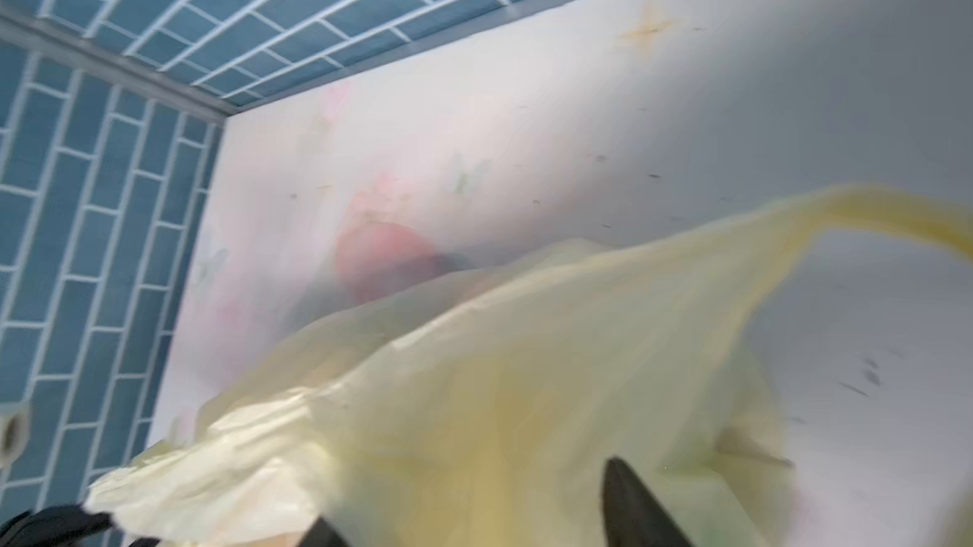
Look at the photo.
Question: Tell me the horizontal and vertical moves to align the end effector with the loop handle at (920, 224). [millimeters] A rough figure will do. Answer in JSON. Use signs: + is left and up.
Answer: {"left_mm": -173, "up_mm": 22}

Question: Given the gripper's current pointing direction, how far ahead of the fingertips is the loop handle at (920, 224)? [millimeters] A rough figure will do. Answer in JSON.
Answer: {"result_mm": 85}

